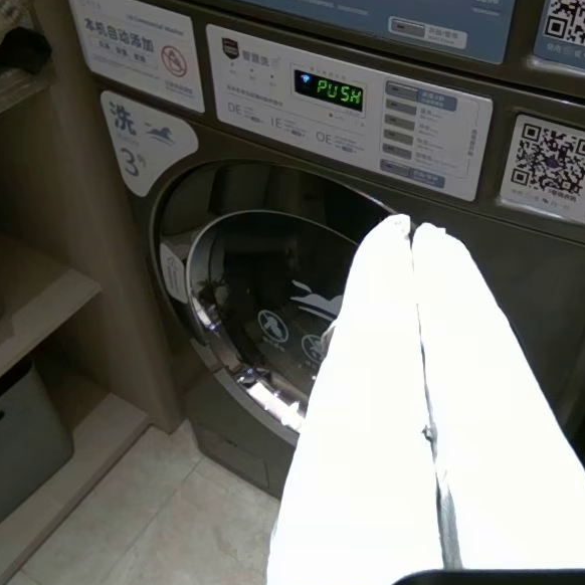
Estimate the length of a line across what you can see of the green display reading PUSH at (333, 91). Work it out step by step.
Physical size ≈ 6.9 cm
Edge pixels: (293, 80), (362, 100)
Apparent size = √((362 − 293)² + (100 − 80)²) = 72 px
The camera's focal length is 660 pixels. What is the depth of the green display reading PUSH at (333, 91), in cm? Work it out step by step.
Depth = focal length × physical size ÷ apparent size = 660 × 6.9 ÷ 72 = 63.2 cm
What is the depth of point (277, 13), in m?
0.573
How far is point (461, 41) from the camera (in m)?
0.511
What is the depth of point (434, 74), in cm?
54.1
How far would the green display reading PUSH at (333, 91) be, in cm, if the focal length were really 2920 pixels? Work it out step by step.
Depth = focal length × physical size ÷ apparent size = 2920 × 6.9 ÷ 72 = 279.8 cm
